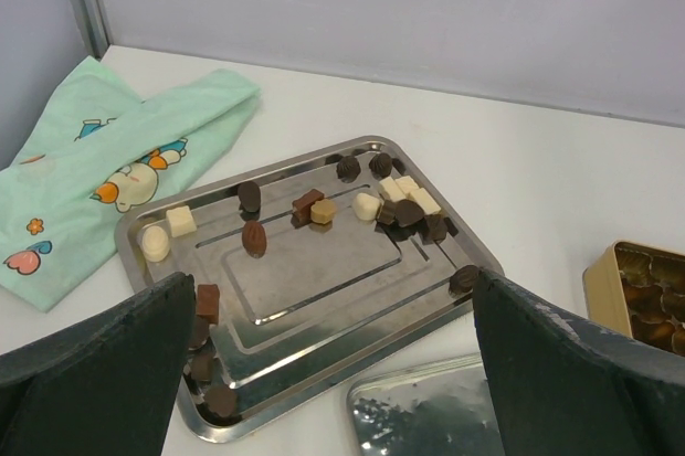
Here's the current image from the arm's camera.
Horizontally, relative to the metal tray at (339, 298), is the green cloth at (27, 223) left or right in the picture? left
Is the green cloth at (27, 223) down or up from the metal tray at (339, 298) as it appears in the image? up
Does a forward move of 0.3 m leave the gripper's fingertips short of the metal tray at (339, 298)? No
